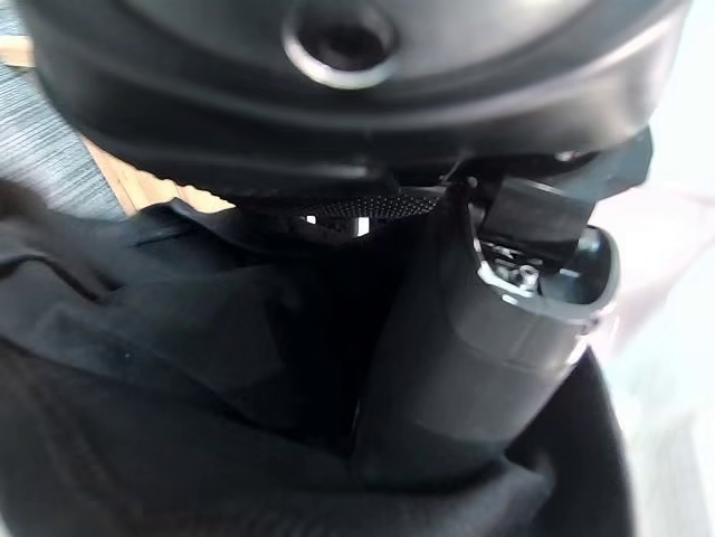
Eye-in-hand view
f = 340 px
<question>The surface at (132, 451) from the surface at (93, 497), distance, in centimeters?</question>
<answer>1.1 centimeters</answer>
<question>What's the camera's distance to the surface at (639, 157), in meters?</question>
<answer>0.066 meters</answer>
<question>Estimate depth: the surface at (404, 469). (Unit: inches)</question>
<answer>3.0 inches</answer>
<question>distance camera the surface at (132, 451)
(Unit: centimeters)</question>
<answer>7.9 centimeters</answer>
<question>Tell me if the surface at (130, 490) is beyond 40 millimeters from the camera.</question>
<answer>yep</answer>
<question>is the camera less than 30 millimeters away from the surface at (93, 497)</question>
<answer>nope</answer>
